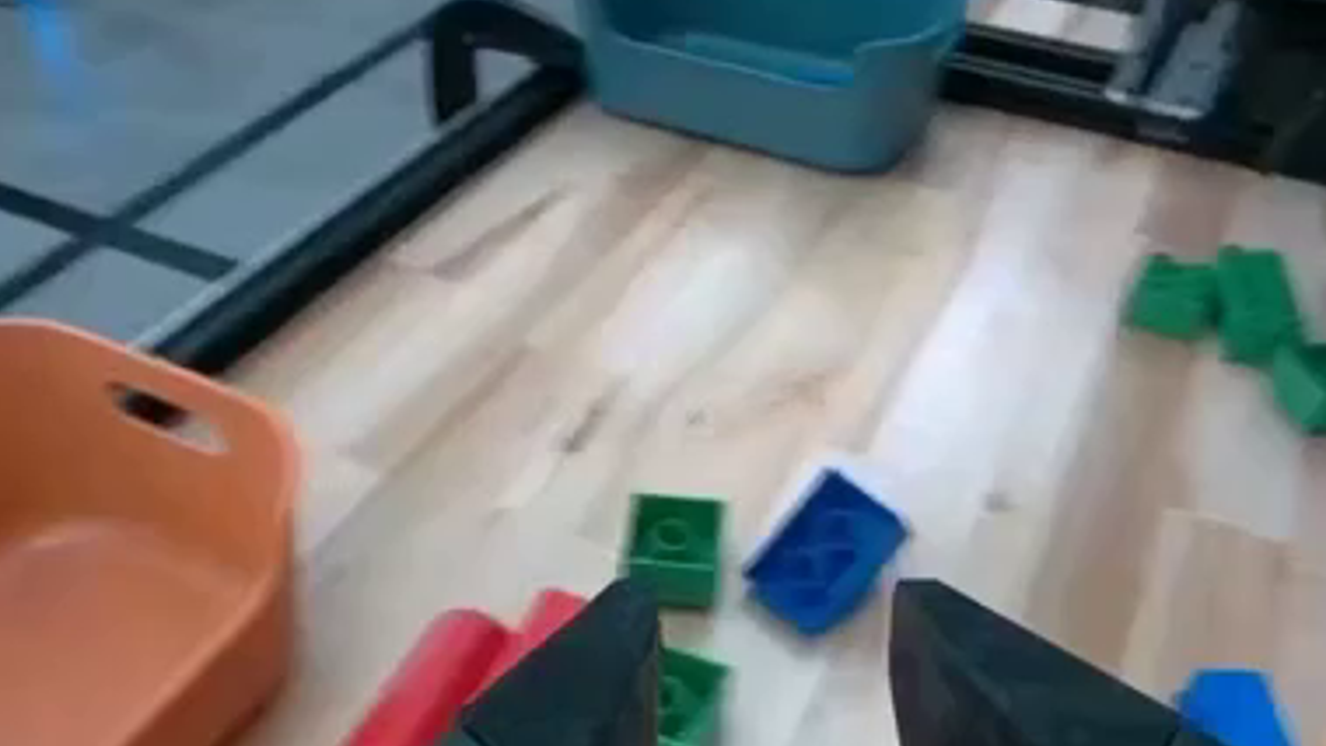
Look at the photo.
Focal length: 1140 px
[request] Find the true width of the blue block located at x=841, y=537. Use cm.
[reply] 4.9 cm
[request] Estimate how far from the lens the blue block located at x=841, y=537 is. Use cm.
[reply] 37.6 cm
